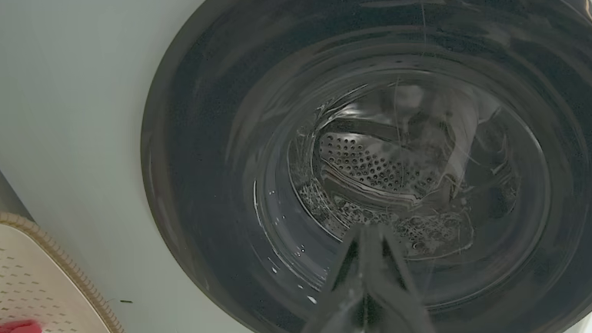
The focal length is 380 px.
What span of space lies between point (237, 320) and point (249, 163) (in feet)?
0.73

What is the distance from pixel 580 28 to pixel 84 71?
39.3 centimetres

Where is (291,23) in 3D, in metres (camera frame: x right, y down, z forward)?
(-0.002, -0.100, 0.288)

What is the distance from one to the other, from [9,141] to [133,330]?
1.016ft

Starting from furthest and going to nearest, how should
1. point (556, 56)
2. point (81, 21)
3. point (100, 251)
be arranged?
point (100, 251) → point (81, 21) → point (556, 56)

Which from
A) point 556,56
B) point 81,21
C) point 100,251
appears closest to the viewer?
point 556,56

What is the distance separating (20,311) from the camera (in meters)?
0.45

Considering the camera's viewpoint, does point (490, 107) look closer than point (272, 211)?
Yes

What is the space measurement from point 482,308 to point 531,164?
0.617ft

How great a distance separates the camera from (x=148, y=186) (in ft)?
1.27

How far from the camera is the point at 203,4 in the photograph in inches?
11.48

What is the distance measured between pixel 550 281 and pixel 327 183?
0.26m

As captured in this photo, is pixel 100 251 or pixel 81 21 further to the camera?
pixel 100 251

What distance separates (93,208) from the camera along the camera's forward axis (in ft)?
1.52

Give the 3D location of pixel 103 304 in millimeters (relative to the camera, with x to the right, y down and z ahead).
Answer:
(-217, 158, 447)

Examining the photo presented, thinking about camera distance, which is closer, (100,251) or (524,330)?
(524,330)

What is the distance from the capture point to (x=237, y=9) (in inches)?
11.26

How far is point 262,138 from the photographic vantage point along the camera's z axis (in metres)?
0.36

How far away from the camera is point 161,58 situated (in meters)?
0.32

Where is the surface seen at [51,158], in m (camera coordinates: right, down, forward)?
(-0.252, -0.005, 0.439)

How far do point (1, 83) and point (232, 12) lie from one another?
26.1 cm

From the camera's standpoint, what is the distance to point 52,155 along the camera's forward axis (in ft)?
1.43

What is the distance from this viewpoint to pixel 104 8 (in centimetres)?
33.8
